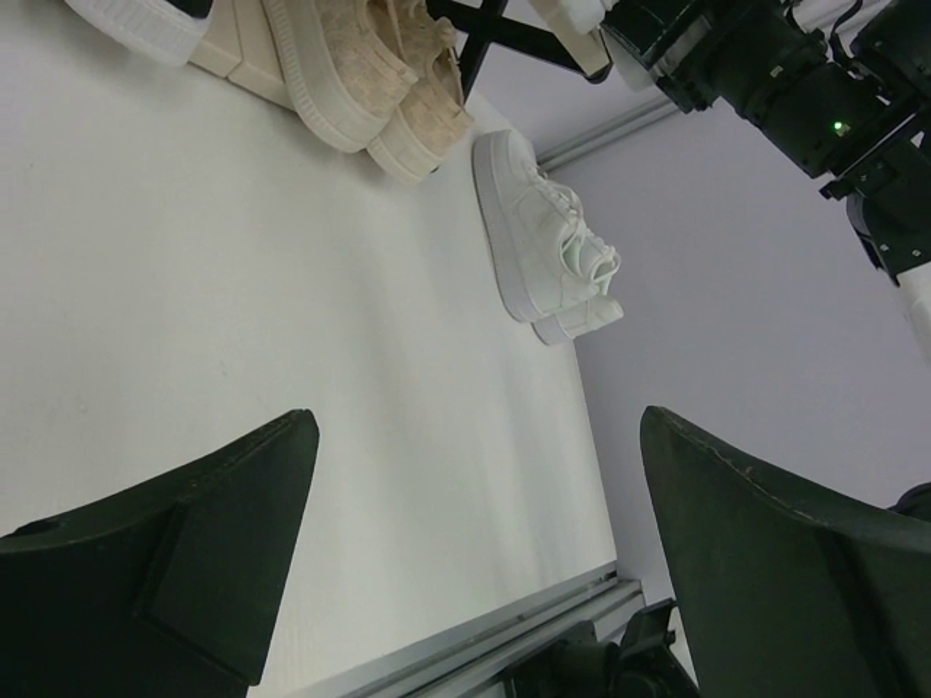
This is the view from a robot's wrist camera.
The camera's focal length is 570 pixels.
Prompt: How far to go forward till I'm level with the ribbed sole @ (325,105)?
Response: The ribbed sole @ (325,105): 339 mm.

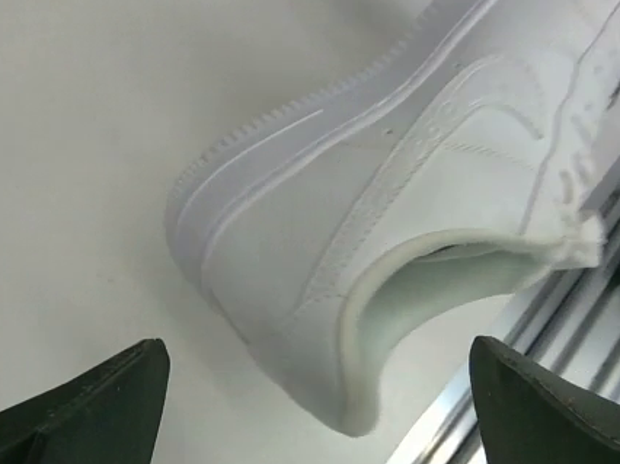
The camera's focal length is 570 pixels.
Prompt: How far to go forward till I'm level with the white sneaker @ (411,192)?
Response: The white sneaker @ (411,192): 70 mm.

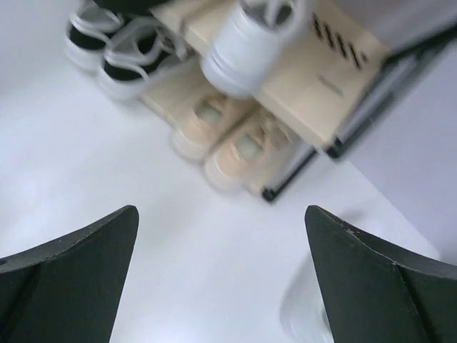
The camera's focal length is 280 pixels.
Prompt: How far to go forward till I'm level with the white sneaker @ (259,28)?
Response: The white sneaker @ (259,28): 185 mm.

